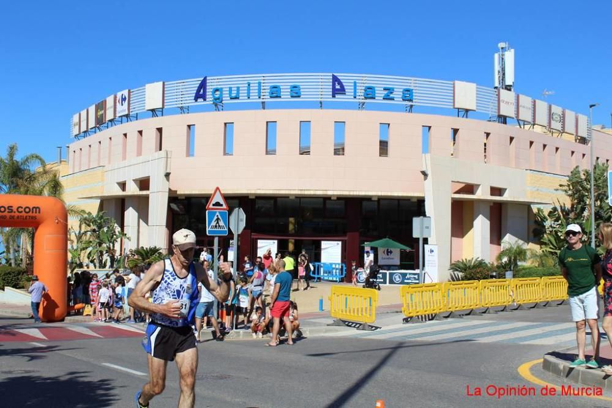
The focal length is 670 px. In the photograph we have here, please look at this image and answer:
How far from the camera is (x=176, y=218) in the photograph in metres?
38.7

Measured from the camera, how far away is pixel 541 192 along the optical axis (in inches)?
1574

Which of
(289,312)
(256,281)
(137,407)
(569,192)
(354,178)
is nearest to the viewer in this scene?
(137,407)

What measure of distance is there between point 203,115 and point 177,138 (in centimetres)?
214

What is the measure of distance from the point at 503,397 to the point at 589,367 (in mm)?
1421

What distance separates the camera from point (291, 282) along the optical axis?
13.7 meters

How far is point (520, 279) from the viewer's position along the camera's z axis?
21.1 meters

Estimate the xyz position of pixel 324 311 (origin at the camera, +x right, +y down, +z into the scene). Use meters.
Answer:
(0.62, 3.65, 22.69)

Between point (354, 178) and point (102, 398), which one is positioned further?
point (354, 178)

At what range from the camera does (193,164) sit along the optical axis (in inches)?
1437

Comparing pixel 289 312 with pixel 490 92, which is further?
pixel 490 92

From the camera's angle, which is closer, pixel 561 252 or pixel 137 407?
pixel 137 407

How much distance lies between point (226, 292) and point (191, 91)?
3292 cm

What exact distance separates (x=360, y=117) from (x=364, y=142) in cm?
139

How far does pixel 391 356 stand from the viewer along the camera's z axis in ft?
37.7

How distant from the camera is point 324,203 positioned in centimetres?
3644

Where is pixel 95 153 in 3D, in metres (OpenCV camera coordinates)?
(-14.48, -3.45, 45.69)

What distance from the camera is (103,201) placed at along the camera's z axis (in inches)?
1714

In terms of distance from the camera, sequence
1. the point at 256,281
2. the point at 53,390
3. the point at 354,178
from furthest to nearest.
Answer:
the point at 354,178 → the point at 256,281 → the point at 53,390

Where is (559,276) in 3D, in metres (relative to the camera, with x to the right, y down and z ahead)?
(9.48, 2.70, 24.86)

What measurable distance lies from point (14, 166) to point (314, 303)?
2842 cm

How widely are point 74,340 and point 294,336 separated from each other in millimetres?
4840

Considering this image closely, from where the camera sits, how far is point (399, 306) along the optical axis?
77.6ft
